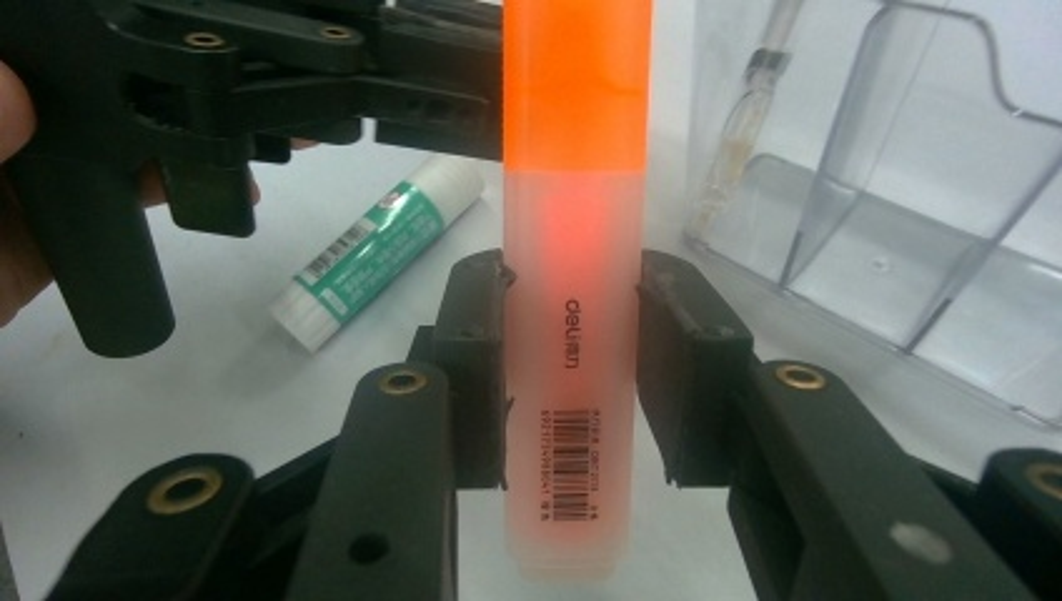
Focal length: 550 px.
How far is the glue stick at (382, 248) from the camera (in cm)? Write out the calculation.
Real size ≈ 2.4 cm
Edges: (356, 220), (400, 268)
Size in the image = √((400 − 356)² + (268 − 220)²) = 65 px
Depth = focal length × real size ÷ size in the image = 550 × 2.4 ÷ 65 = 20.3 cm
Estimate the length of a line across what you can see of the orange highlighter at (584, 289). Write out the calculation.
Real size ≈ 2.0 cm
Edges: (509, 289), (634, 289)
Size in the image = 634 − 509 = 125 px
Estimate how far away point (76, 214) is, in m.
0.141
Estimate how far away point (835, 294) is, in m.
0.176
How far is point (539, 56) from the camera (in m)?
0.078
